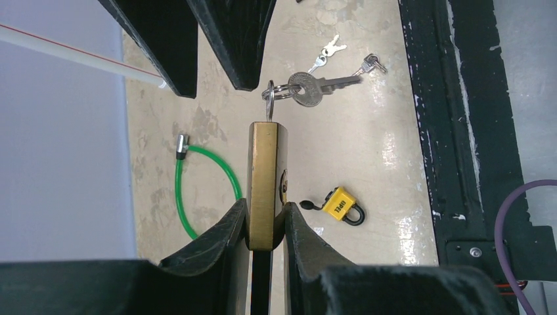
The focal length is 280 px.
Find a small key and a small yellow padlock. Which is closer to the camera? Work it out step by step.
Small key: at (322, 59), depth ≈ 49.6 cm
Small yellow padlock: at (339, 203), depth ≈ 44.9 cm
Comparison: 44.9 < 49.6
Closer to the camera: small yellow padlock
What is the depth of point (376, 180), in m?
0.448
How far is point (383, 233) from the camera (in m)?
0.442
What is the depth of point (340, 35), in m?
0.481
